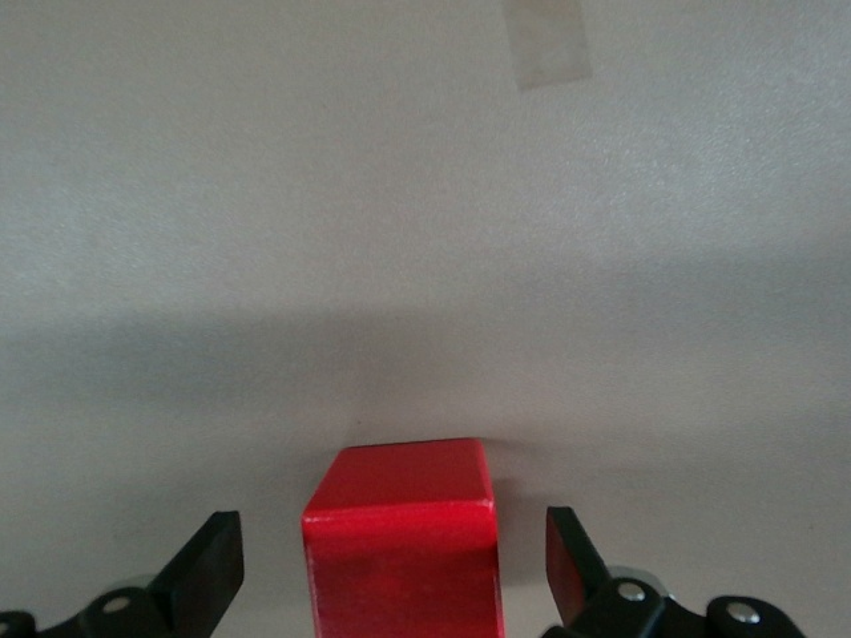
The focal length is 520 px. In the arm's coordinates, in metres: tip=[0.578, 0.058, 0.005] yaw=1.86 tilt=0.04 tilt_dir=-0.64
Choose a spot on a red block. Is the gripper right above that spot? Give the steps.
Red block: at (400, 517)
Going straight down, the gripper lands at: (397, 519)
Offset right in the image ≈ 0.004 m
Offset up in the image ≈ 0.018 m
Image right, in the arm's axes = (cos(yaw), sin(yaw)) = (cos(1.86), sin(1.86)) = (-0.285, 0.958)
Image up, in the arm's axes = (-sin(yaw), cos(yaw)) = (-0.958, -0.285)
Move = offset right * image right + offset up * image up = 0.004 * (-0.285, 0.958) + 0.018 * (-0.958, -0.285) = (-0.018, -0.001) m
New position = tip + move = (0.578, 0.058) + (-0.018, -0.001) = (0.560, 0.057) m
Distance to move = sqrt((-0.018)^2 + (-0.001)^2) = 0.018 m
Lined up (within 0.02 m)? 0.018 < 0.02, so yes
